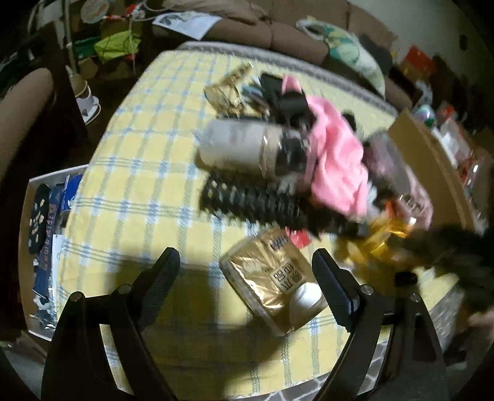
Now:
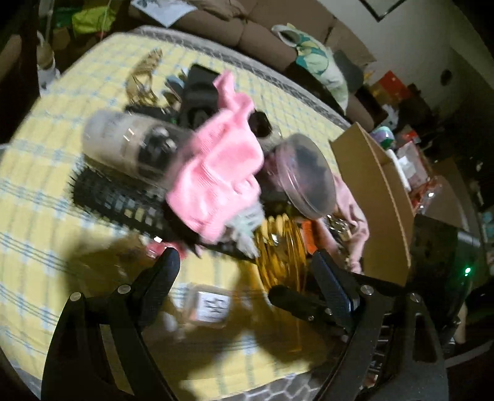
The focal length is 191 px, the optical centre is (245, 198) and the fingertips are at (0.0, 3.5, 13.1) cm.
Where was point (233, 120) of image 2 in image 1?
[336, 122]
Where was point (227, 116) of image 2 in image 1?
[330, 119]
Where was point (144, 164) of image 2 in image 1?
[280, 165]
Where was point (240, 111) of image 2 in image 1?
[336, 115]
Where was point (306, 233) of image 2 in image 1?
[390, 211]
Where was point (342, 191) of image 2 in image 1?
[409, 173]
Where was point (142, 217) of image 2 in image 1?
[284, 213]
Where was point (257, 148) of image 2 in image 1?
[358, 143]
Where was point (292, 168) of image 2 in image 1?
[386, 157]
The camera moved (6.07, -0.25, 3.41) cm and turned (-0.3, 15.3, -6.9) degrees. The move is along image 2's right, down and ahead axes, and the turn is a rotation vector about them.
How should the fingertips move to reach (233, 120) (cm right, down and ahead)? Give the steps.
Same point in image 1: (336, 122)
Lens distortion: too large to triangulate
Depth ≈ 15.3 cm
Right of the camera ≈ -1.0 cm
Down from the camera ≈ -6.7 cm
Offset = (right, down, depth) - fingertips = (-1.0, -6.7, 15.3) - (0.0, 3.5, 13.1) = (-1.0, -10.2, 2.2) cm
Between the fingers? no
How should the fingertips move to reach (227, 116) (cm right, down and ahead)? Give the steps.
Same point in image 1: (330, 119)
Lens distortion: too large to triangulate
Depth ≈ 15.3 cm
Right of the camera ≈ -1.6 cm
Down from the camera ≈ -7.1 cm
Offset = (right, down, depth) - fingertips = (-1.6, -7.1, 15.3) - (0.0, 3.5, 13.1) = (-1.6, -10.6, 2.2) cm
Between the fingers? no
